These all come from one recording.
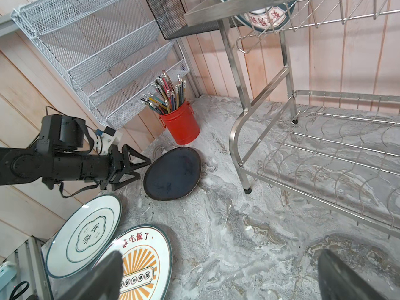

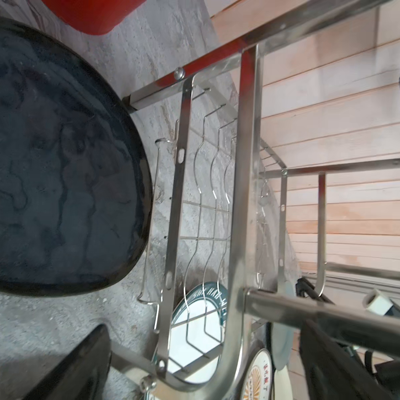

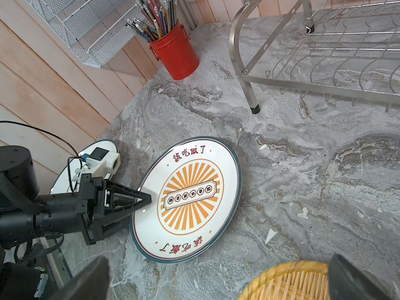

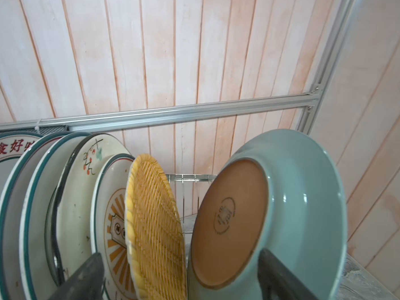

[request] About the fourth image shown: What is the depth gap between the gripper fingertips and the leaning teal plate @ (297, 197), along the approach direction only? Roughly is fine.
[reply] 6 cm.
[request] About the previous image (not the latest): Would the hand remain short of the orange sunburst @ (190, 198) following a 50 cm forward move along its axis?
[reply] No.
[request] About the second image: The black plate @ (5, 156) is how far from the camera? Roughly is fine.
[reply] 15 cm.
